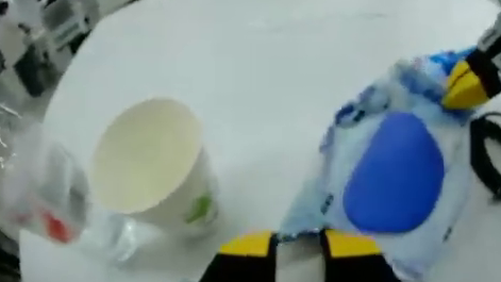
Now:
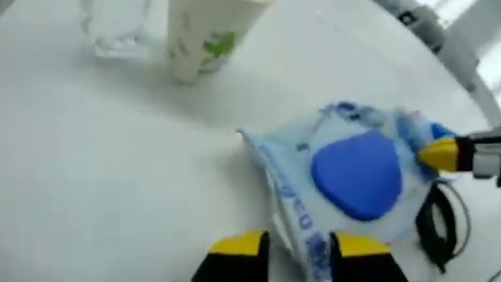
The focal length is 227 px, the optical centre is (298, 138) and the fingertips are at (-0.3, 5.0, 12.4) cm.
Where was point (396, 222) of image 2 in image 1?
[451, 198]
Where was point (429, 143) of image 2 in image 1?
[445, 83]
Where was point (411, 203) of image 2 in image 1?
[460, 163]
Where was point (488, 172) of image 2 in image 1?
out of view
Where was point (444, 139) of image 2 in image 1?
[457, 70]
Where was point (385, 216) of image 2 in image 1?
[438, 201]
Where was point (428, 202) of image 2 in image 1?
[476, 145]
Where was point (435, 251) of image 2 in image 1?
out of view
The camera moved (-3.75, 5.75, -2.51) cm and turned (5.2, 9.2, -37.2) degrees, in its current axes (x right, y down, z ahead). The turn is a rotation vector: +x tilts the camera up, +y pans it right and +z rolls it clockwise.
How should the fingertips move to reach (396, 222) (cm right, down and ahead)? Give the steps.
Match in image 1: (451, 198)
Lens distortion: too large to triangulate
Depth by eye ≈ 17.9 cm
Right of the camera ≈ 8.8 cm
Down from the camera ≈ 7.5 cm
From the fingertips = (right, down, depth) - fingertips = (8.8, 7.5, 17.9) - (-0.3, 5.0, 12.4) = (9.1, 2.5, 5.5) cm
Between the fingers? no
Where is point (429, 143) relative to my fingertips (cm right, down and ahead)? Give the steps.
Match in image 1: (445, 83)
Lens distortion: too large to triangulate
Depth by eye ≈ 23.8 cm
Right of the camera ≈ 15.6 cm
Down from the camera ≈ 0.5 cm
From the fingertips = (right, down, depth) - fingertips = (15.6, 0.5, 23.8) - (-0.3, 5.0, 12.4) = (15.9, -4.5, 11.4) cm
Between the fingers? no
